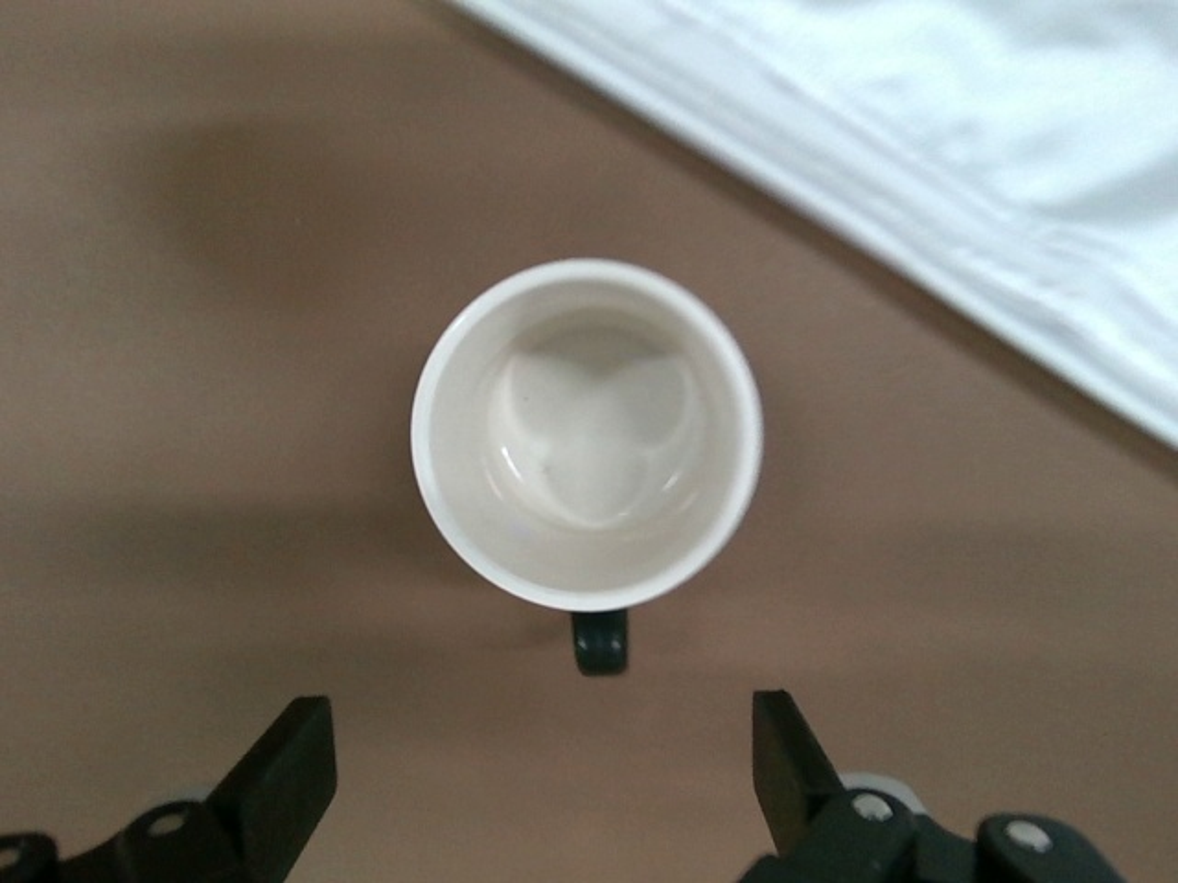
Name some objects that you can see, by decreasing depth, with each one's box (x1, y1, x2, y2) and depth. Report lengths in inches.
1. white cloth: [455, 0, 1178, 447], 10.4 in
2. white mug: [410, 259, 762, 614], 10.2 in

